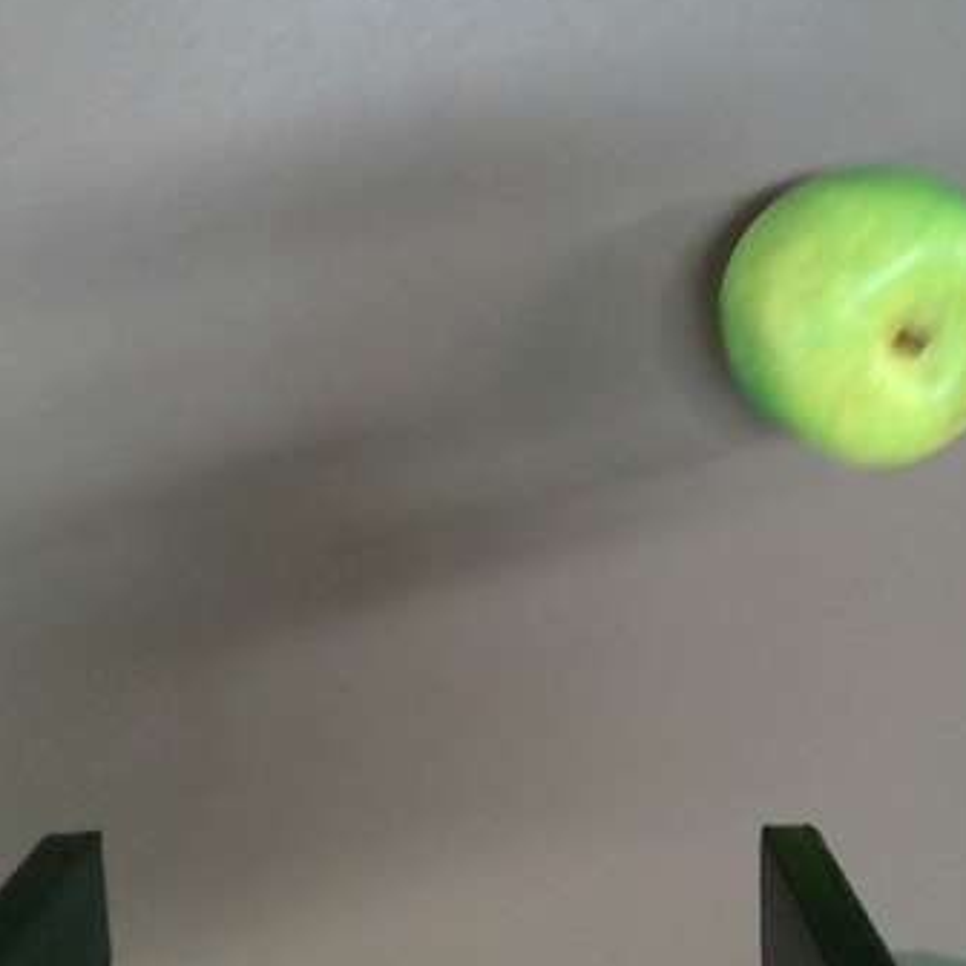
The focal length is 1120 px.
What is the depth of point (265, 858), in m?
0.406
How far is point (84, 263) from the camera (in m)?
0.334
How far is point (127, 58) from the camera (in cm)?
31.6
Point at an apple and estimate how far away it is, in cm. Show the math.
Location: (875, 294)
Edges: (787, 426), (961, 194)
Size in pixels = √((961 − 787)² + (426 − 194)²) = 290 px
Real size ≈ 7.6 cm
Distance = focal length × real size ÷ size in pixels = 1120 × 7.6 ÷ 290 = 29.4 cm
